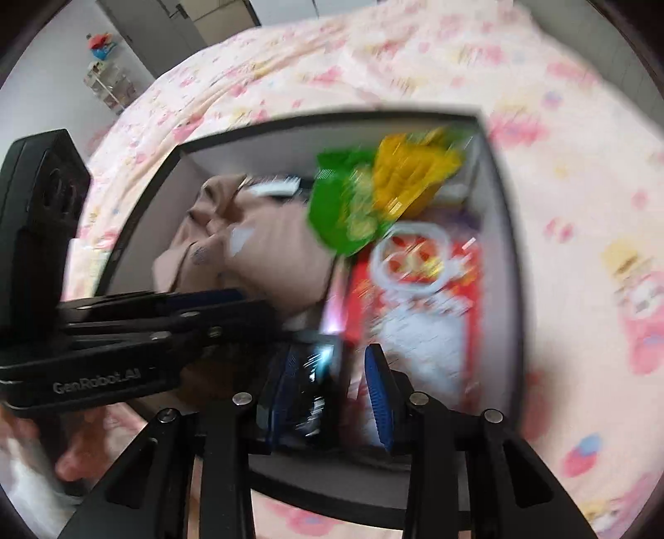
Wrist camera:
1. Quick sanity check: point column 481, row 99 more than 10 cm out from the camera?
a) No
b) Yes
b
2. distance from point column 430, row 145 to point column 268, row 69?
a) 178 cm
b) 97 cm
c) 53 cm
c
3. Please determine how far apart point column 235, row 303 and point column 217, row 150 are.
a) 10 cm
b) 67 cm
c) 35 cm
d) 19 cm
d
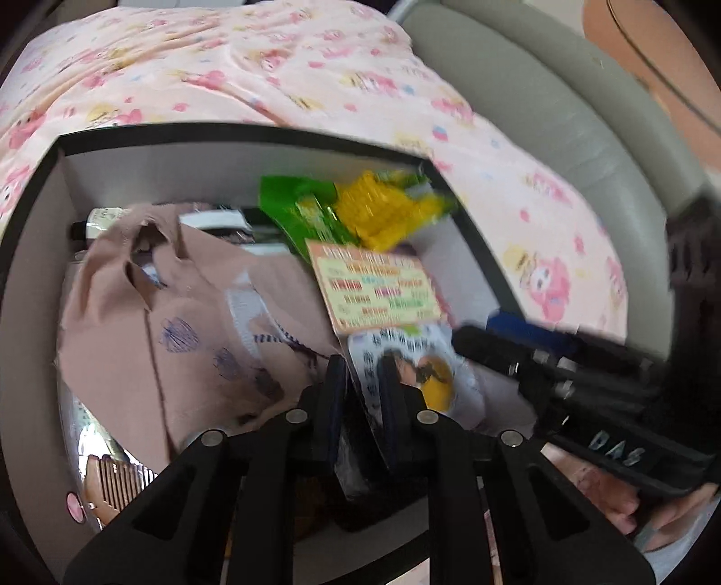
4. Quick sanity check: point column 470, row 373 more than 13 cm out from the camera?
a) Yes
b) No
a
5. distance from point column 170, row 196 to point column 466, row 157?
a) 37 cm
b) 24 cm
a
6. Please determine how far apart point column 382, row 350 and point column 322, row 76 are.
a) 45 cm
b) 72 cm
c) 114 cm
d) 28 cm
a
